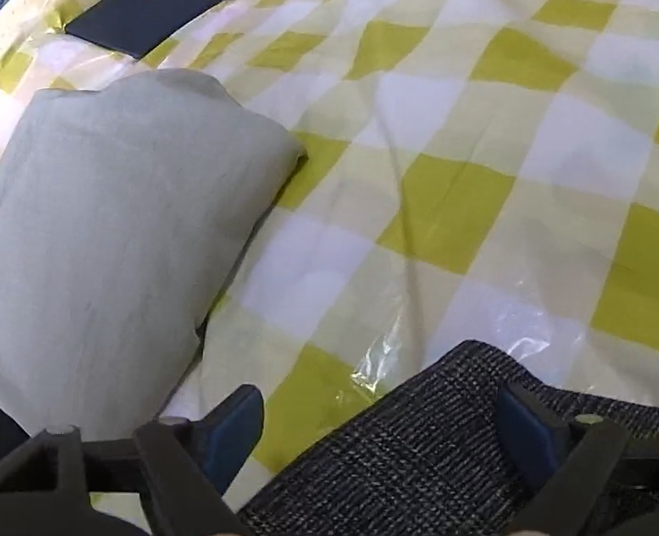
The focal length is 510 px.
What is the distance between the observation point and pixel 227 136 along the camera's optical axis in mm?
273

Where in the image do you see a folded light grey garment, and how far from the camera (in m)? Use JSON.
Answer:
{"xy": [107, 238], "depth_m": 0.250}

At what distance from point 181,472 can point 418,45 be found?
1.003 ft

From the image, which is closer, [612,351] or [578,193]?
[612,351]

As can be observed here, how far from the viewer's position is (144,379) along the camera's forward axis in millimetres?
231

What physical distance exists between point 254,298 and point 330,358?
58mm

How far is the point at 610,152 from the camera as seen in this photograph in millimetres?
203

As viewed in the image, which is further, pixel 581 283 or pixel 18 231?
pixel 18 231

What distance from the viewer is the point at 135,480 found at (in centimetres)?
8.2

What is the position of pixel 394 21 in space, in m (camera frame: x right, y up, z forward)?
(0.044, 0.179, 0.342)

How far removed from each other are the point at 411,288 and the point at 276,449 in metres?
0.088

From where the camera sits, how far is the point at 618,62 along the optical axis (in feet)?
0.845

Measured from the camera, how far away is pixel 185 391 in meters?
0.242

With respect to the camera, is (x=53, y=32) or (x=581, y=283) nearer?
(x=581, y=283)

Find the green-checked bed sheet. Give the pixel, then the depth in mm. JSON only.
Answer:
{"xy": [626, 168], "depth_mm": 195}

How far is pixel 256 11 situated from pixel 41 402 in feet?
1.448

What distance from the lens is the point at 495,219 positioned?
8.38 inches

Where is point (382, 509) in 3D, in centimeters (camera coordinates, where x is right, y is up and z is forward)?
(1.1, -5.6, 11.1)

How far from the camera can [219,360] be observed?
0.797 feet
